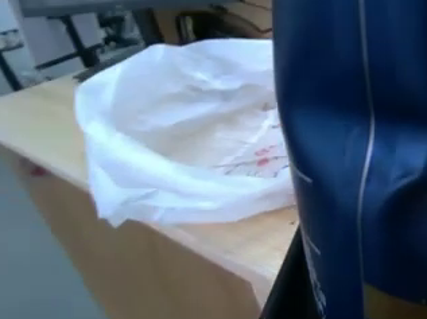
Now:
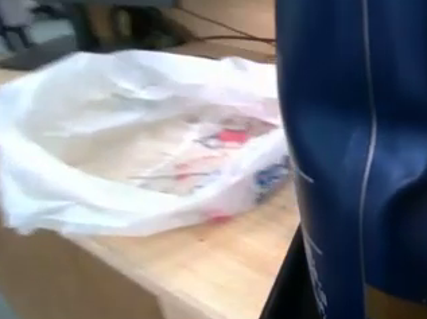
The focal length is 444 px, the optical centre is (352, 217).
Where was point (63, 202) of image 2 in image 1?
[151, 189]
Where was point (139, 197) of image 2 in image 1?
[224, 181]
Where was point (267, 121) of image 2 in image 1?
hidden
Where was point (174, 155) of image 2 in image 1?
[252, 143]
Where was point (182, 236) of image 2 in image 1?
[272, 220]
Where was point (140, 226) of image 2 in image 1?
[231, 209]
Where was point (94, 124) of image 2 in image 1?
[173, 116]
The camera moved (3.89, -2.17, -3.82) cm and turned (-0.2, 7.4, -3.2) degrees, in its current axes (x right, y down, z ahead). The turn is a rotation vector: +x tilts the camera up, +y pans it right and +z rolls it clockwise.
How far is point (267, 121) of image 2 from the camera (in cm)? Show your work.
Match in image 1: hidden, so can't triangulate
Depth by eye ≈ 57.9 cm
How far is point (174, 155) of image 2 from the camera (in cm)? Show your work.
Match in image 1: (252, 143)
Lens distortion: small
Corrected for the turn = (252, 143) rotated by (0.2, -7.4, 3.2) degrees = (194, 131)
Shift in y = 131 − 155 = -24 px
Pixels from centre = 131 − 217 = -86 px
Depth = (focal length × move down − pixels from centre × move ahead) / shift = (444 × (-2.17) − (-86) × (-3.82)) / (-24) = (-963.48 − 328.52) / (-24) = -1292 / (-24) = 53.8 cm
